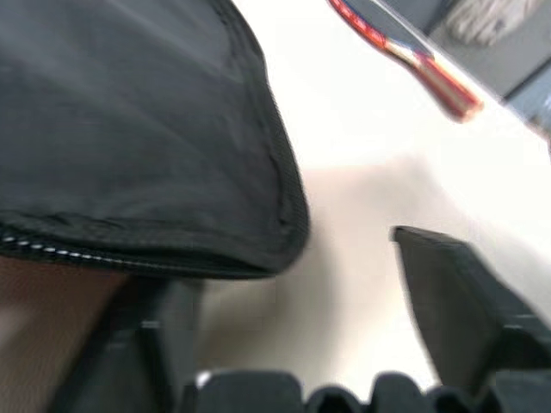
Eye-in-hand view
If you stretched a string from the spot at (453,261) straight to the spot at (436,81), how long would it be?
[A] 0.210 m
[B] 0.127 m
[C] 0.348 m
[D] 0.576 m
[C] 0.348 m
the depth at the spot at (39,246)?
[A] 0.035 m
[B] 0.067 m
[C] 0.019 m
[B] 0.067 m
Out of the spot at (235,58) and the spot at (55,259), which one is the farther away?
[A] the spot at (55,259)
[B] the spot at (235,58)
[B] the spot at (235,58)
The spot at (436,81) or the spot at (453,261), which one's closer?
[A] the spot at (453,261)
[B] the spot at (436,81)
[A] the spot at (453,261)
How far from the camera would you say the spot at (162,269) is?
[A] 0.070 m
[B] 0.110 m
[A] 0.070 m
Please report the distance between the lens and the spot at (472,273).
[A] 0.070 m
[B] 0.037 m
[A] 0.070 m
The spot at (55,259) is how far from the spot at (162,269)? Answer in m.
0.022 m
